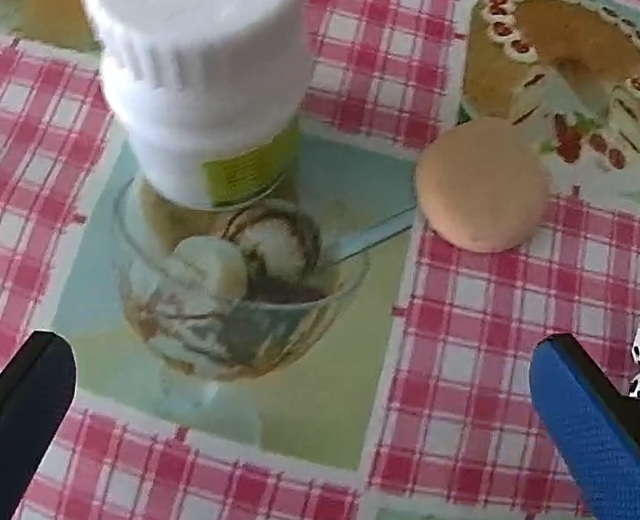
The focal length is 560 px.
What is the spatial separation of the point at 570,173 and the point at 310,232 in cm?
10.7

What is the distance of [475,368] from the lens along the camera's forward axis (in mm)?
181

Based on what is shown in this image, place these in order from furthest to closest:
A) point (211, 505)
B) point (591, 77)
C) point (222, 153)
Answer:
point (591, 77) → point (211, 505) → point (222, 153)

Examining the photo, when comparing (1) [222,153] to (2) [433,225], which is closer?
(1) [222,153]

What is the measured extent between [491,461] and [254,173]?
0.400 feet

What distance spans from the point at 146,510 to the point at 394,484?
7.9cm

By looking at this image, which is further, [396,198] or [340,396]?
[396,198]

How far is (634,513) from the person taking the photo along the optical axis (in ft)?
0.230

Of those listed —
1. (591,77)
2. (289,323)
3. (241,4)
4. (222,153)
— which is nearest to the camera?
(241,4)

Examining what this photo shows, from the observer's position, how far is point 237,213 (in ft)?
0.627

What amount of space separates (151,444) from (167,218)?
0.077 meters

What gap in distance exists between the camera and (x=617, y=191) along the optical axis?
20.4 centimetres

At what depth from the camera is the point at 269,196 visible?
193 mm

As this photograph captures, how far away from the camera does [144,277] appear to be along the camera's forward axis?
0.592ft

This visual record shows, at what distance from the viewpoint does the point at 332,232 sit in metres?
0.191

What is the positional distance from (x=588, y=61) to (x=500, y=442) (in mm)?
169

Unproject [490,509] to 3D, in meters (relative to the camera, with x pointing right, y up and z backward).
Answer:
(0.057, -0.085, -0.167)

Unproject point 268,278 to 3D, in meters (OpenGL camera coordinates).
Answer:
(-0.017, -0.006, -0.185)

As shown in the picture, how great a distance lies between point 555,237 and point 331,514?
0.128 meters

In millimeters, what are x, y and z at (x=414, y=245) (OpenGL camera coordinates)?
(33, 5, -193)

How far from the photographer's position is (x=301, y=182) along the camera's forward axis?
0.195 m

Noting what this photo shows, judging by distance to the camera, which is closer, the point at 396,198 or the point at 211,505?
the point at 211,505

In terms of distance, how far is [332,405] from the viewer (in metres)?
0.174
